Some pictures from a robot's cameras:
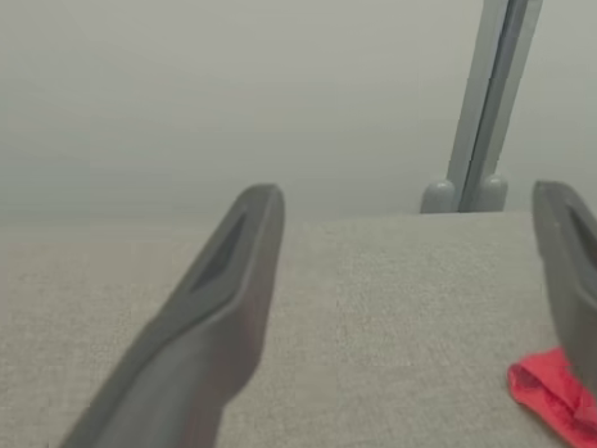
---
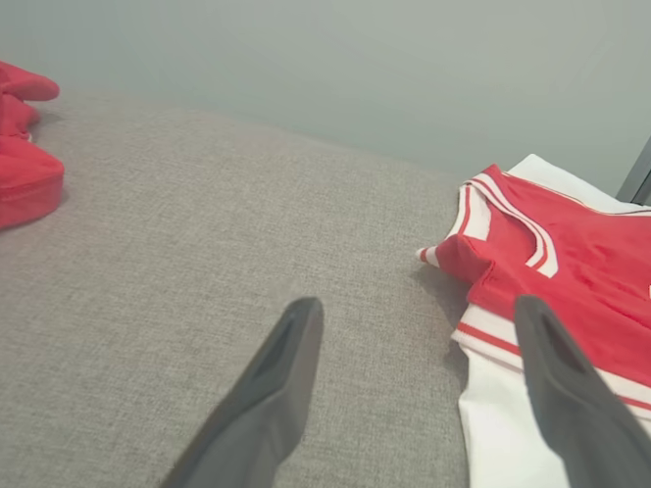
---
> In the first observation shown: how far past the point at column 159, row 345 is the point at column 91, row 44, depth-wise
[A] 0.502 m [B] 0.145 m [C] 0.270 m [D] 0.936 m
A
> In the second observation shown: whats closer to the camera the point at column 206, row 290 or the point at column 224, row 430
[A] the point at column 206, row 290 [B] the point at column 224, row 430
B
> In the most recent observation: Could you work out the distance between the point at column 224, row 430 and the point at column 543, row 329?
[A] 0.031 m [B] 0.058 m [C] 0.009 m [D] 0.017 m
B
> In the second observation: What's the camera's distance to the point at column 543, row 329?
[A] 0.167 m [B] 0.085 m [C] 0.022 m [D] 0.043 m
B
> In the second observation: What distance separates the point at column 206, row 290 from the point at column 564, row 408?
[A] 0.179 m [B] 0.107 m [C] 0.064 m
A
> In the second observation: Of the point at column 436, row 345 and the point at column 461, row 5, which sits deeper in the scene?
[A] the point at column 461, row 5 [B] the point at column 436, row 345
A
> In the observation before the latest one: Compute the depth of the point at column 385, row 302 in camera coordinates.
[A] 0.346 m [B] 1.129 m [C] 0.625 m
A
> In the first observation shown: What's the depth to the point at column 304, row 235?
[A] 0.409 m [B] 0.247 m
A
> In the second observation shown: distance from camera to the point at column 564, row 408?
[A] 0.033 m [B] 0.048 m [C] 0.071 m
C
